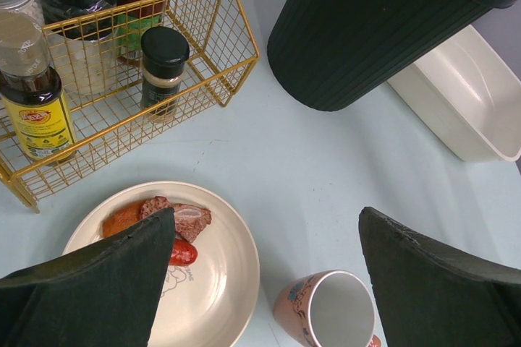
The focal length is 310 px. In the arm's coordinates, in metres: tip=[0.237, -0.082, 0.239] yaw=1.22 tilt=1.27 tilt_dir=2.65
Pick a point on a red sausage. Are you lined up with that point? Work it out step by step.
Red sausage: at (183, 256)
Going straight down, the gripper lands at: (188, 257)
Gap right in the picture ~ -0.004 m
Gap up in the picture ~ 0.001 m
Picture right, in the arm's axes = (cos(yaw), sin(yaw)) = (cos(1.22), sin(1.22)) = (0.344, 0.939)
Picture up, in the arm's axes = (-sin(yaw), cos(yaw)) = (-0.939, 0.344)
Move = gap right * picture right + gap up * picture up = -0.004 * (0.344, 0.939) + 0.001 * (-0.939, 0.344) = (-0.002, -0.003) m
New position = tip + move = (0.237, -0.082) + (-0.002, -0.003) = (0.235, -0.085) m
Distance to move = sqrt((-0.002)**2 + (-0.003)**2) = 0.004 m
Lined up (within 0.02 m)? 0.004 < 0.02, so yes
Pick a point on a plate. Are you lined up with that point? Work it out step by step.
Plate: at (210, 288)
Going straight down, the gripper lands at: (188, 257)
Gap right in the picture ~ 0.033 m
Gap up in the picture ~ -0.031 m
Picture right, in the arm's axes = (cos(yaw), sin(yaw)) = (cos(1.22), sin(1.22)) = (0.344, 0.939)
Picture up, in the arm's axes = (-sin(yaw), cos(yaw)) = (-0.939, 0.344)
Move = gap right * picture right + gap up * picture up = 0.033 * (0.344, 0.939) + (-0.031) * (-0.939, 0.344) = (0.040, 0.020) m
New position = tip + move = (0.237, -0.082) + (0.040, 0.020) = (0.277, -0.062) m
Distance to move = sqrt(0.040**2 + 0.020**2) = 0.045 m
Lined up (within 0.02 m)? 0.045 >= 0.02, so no
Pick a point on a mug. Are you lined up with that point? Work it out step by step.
Mug: at (324, 306)
Going straight down, the gripper lands at: (188, 257)
Gap right in the picture ~ 0.163 m
Gap up in the picture ~ -0.051 m
Picture right, in the arm's axes = (cos(yaw), sin(yaw)) = (cos(1.22), sin(1.22)) = (0.344, 0.939)
Picture up, in the arm's axes = (-sin(yaw), cos(yaw)) = (-0.939, 0.344)
Move = gap right * picture right + gap up * picture up = 0.163 * (0.344, 0.939) + (-0.051) * (-0.939, 0.344) = (0.104, 0.136) m
New position = tip + move = (0.237, -0.082) + (0.104, 0.136) = (0.341, 0.054) m
Distance to move = sqrt(0.104**2 + 0.136**2) = 0.171 m
Lined up (within 0.02 m)? 0.171 >= 0.02, so no
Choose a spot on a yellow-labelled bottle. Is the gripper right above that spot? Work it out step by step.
Yellow-labelled bottle: at (27, 81)
Going straight down, the gripper lands at: (188, 257)
Gap right in the picture ~ -0.133 m
Gap up in the picture ~ 0.090 m
Picture right, in the arm's axes = (cos(yaw), sin(yaw)) = (cos(1.22), sin(1.22)) = (0.344, 0.939)
Picture up, in the arm's axes = (-sin(yaw), cos(yaw)) = (-0.939, 0.344)
Move = gap right * picture right + gap up * picture up = -0.133 * (0.344, 0.939) + 0.090 * (-0.939, 0.344) = (-0.130, -0.094) m
New position = tip + move = (0.237, -0.082) + (-0.130, -0.094) = (0.107, -0.176) m
Distance to move = sqrt((-0.130)**2 + (-0.094)**2) = 0.160 m
Lined up (within 0.02 m)? 0.160 >= 0.02, so no
